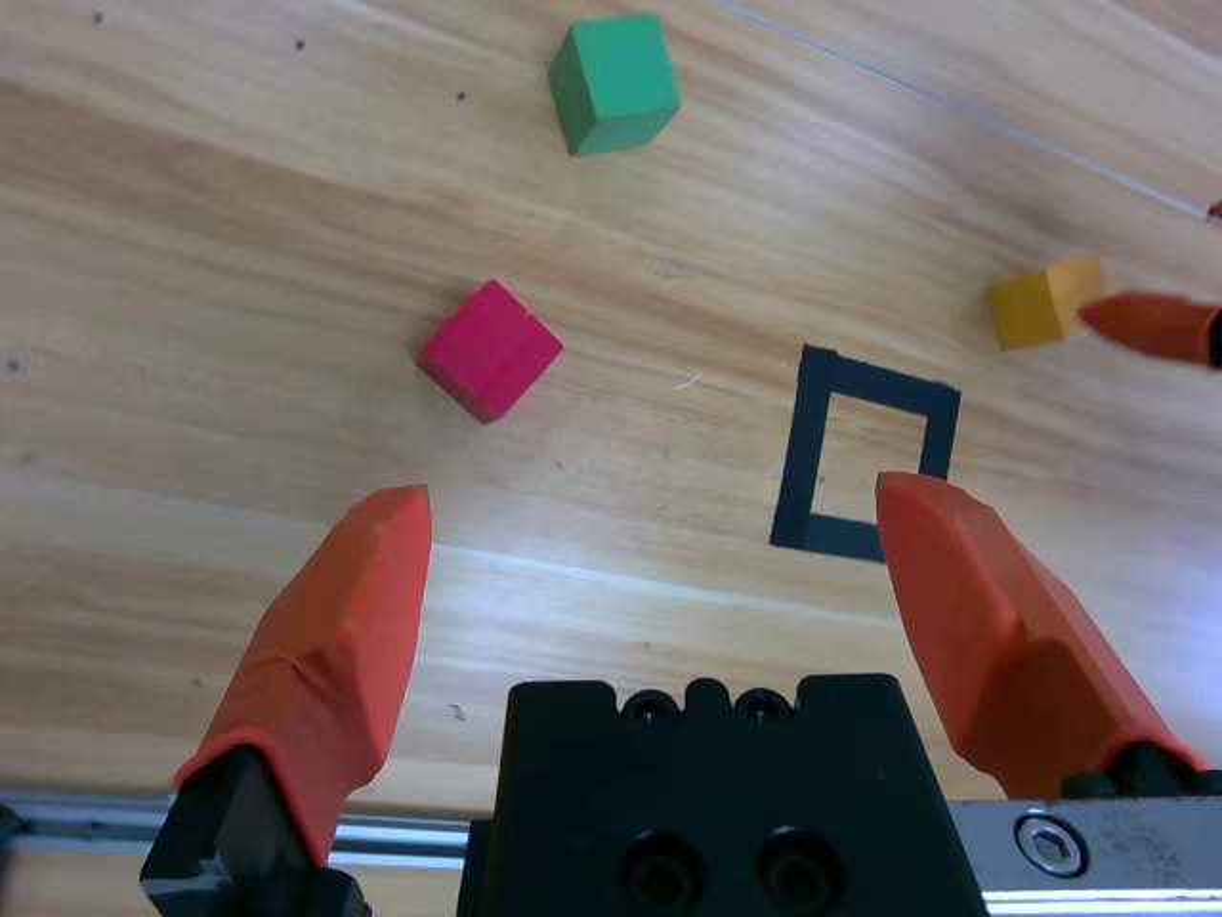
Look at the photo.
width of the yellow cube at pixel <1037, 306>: 0.036 meters
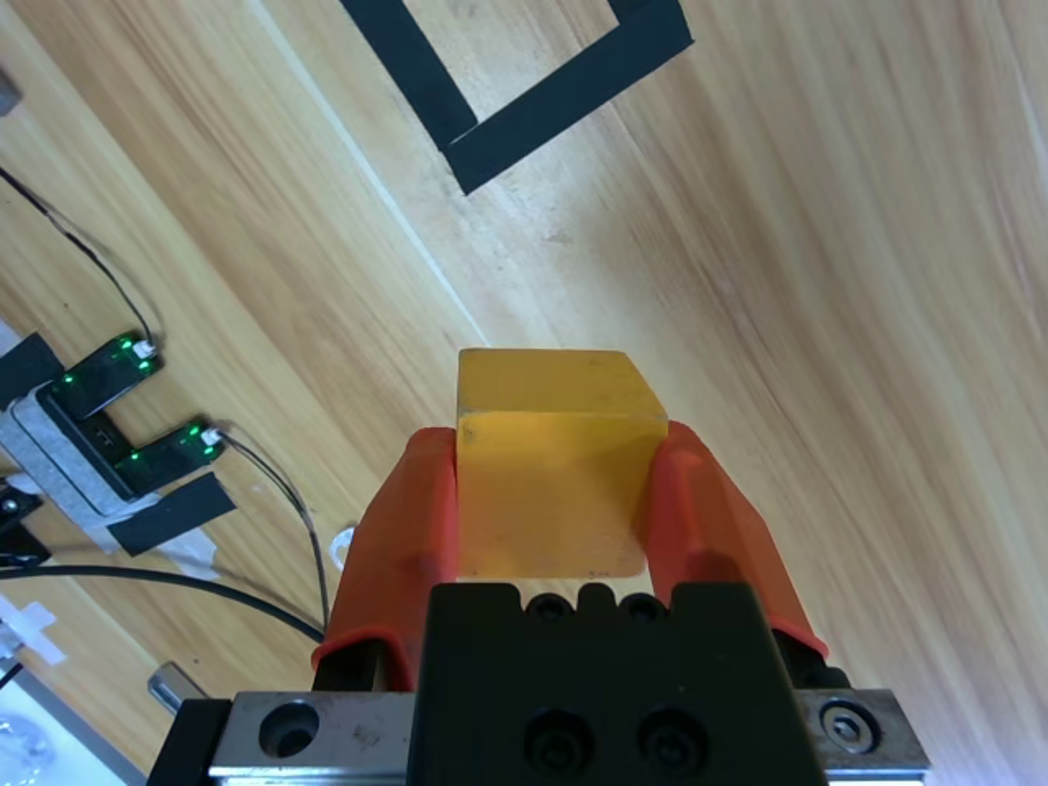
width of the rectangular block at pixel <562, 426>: 0.039 meters
